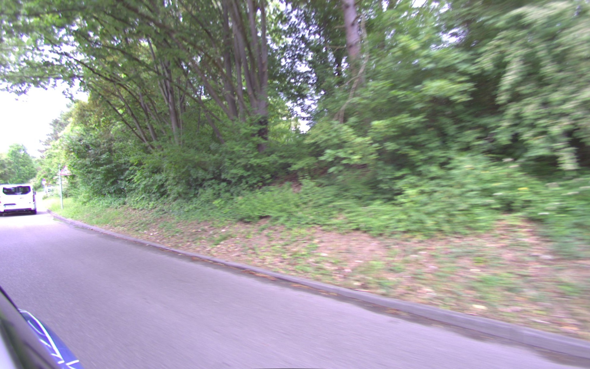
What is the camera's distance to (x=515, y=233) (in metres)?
4.31

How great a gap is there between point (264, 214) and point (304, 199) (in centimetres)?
102

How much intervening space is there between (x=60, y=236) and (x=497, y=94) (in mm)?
13876

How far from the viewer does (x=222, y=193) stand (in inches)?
375

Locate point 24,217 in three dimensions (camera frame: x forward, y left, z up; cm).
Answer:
(2104, 1827, -226)

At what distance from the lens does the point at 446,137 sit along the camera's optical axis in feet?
19.9

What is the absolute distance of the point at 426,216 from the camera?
5150 mm

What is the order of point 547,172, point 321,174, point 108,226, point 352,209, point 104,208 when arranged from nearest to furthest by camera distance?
point 547,172 → point 352,209 → point 321,174 → point 108,226 → point 104,208

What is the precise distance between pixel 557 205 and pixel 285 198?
507cm

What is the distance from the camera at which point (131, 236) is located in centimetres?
979

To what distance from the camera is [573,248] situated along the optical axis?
3747 mm

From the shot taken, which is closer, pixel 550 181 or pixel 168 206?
pixel 550 181

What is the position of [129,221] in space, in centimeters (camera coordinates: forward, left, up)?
(1212, 635, -147)

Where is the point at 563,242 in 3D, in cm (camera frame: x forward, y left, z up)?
(395, -351, -73)

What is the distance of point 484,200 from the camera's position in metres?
4.49

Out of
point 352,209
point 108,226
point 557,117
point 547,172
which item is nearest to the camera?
point 557,117

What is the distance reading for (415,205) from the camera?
557 cm

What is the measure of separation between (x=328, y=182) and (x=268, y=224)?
1.87 metres

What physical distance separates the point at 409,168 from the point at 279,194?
3760 mm

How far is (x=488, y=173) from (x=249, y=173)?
6.15 meters

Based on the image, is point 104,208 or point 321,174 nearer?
point 321,174

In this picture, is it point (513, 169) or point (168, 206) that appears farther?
point (168, 206)

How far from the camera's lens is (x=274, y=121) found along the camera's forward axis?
8.68 meters
